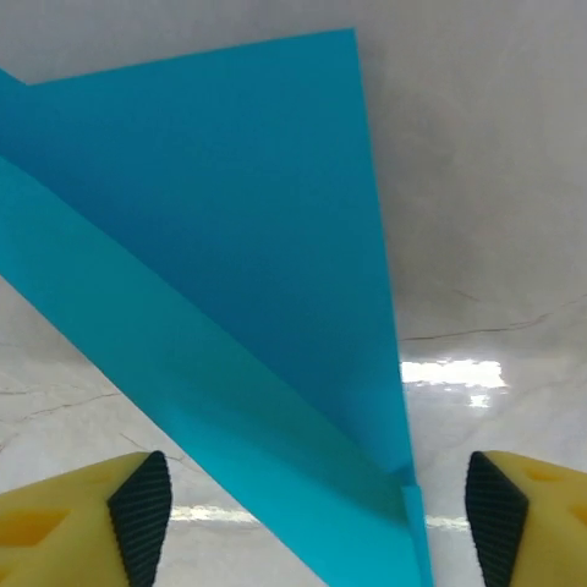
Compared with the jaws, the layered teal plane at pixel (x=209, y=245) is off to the left.
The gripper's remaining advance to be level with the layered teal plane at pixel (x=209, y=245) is 2 centimeters.
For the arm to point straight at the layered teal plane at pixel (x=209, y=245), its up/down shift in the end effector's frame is 4 centimeters up.
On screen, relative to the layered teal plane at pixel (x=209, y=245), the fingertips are lower.
